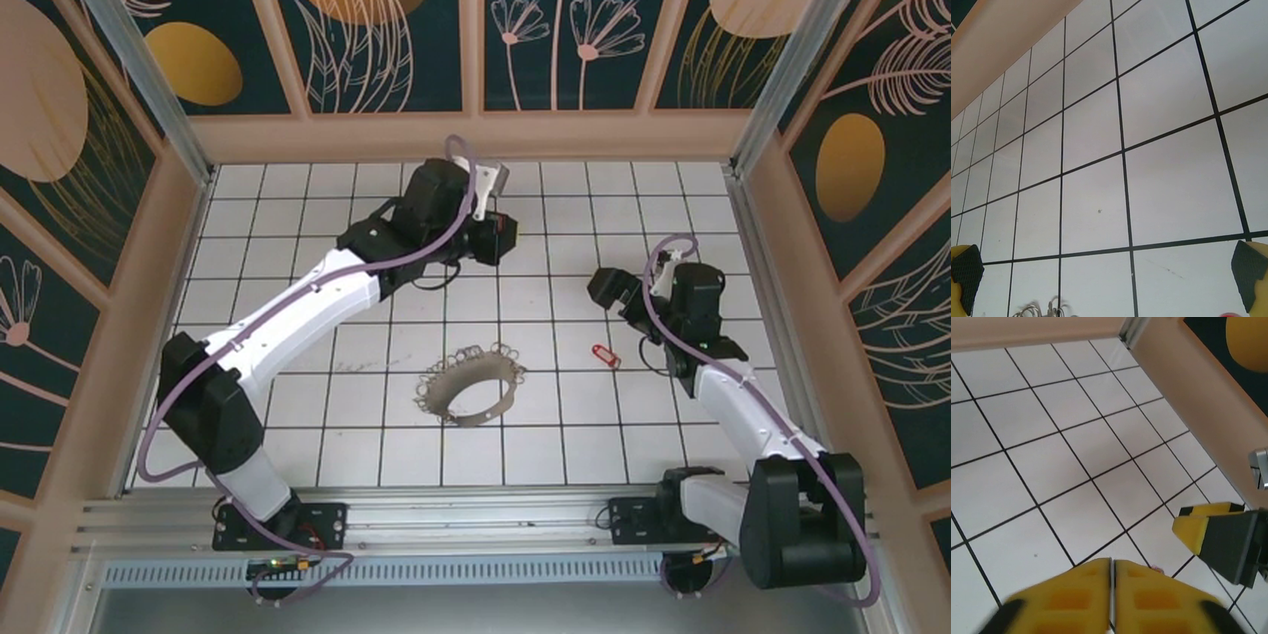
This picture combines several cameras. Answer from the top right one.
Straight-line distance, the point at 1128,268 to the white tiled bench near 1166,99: 7 inches.
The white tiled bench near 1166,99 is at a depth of 10 inches.
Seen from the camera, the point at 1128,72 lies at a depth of 12 inches.
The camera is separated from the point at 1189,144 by 9 inches.
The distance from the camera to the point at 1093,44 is 15 inches.
